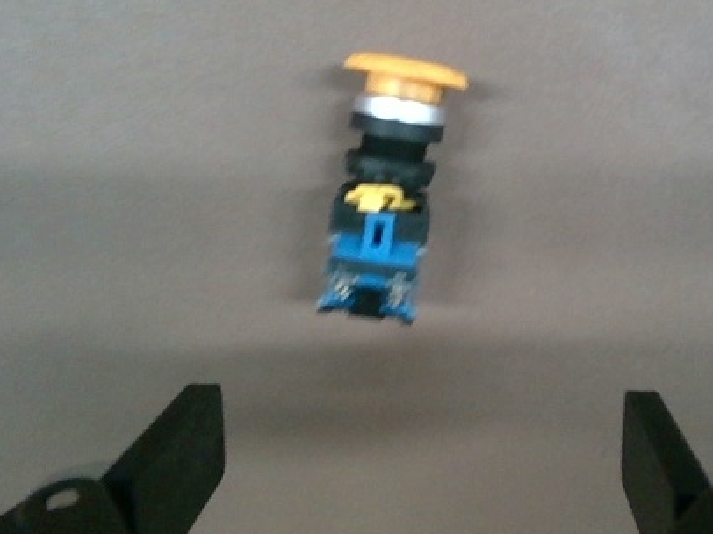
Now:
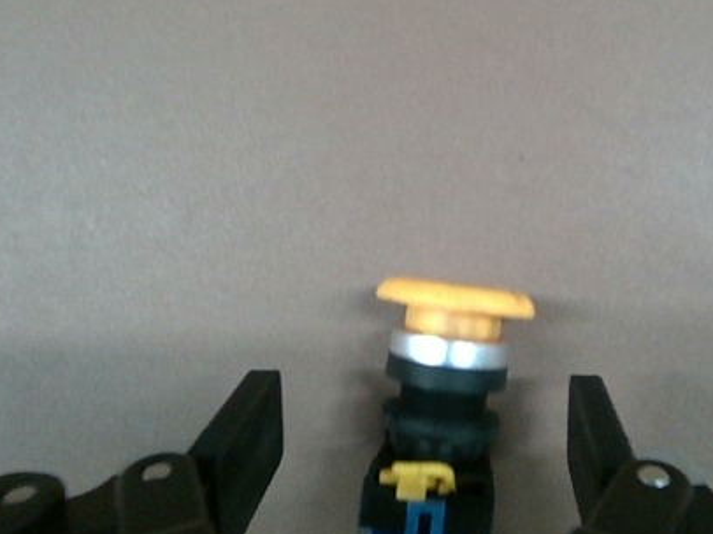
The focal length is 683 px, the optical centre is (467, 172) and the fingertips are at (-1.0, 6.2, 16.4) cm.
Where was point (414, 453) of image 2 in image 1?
[372, 180]
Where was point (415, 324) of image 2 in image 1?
[374, 88]
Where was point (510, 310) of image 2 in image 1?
[449, 81]
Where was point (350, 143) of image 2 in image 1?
out of view
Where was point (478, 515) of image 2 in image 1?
[418, 225]
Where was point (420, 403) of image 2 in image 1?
[377, 146]
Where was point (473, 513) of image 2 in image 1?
[414, 224]
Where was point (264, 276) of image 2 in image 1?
[245, 49]
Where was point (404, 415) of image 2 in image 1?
[365, 156]
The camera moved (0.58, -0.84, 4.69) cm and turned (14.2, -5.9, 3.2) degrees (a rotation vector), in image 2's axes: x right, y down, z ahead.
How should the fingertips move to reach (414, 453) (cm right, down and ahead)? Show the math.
Same point in image 1: (372, 180)
Lens distortion: small
Corrected for the turn = (372, 180) rotated by (-14.2, 5.9, -3.2) degrees = (447, 356)
Shift in y = 356 - 453 = -97 px
Pixels from centre = 356 - 172 = 184 px
Depth = (focal length * move down - pixels from centre * move ahead) / shift = (683 * (-0.84) - 184 * 4.69) / (-97) = (-573.72 - 862.96) / (-97) = -1436.68 / (-97) = 14.8 cm
Right of the camera = (x - centre x) * depth / focal length = (414 - 467) * 14.8 / 683 = -1.1 cm
Down from the camera = (y - centre y) * depth / focal length = (453 - 172) * 14.8 / 683 = 6.1 cm
Offset = (right, down, depth) - fingertips = (-1.1, 6.1, 14.8) - (-1.0, 6.2, 16.4) = (-0.1, -0.1, -1.6) cm
Between the fingers? yes
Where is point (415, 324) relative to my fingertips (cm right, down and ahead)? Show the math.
Same point in image 1: (374, 88)
Lens distortion: small
Corrected for the turn = (374, 88) rotated by (-14.2, 5.9, -3.2) degrees = (445, 262)
Shift in y = 262 - 324 = -62 px
Pixels from centre = 262 - 172 = 90 px
Depth = (focal length * move down - pixels from centre * move ahead) / shift = (683 * (-0.84) - 90 * 4.69) / (-62) = (-573.72 - 422.1) / (-62) = -995.82 / (-62) = 16.1 cm
Right of the camera = (x - centre x) * depth / focal length = (415 - 467) * 16.1 / 683 = -1.2 cm
Down from the camera = (y - centre y) * depth / focal length = (324 - 172) * 16.1 / 683 = 3.6 cm
Offset = (right, down, depth) - fingertips = (-1.2, 3.6, 16.1) - (-1.0, 6.2, 16.4) = (-0.2, -2.6, -0.3) cm
Between the fingers? no
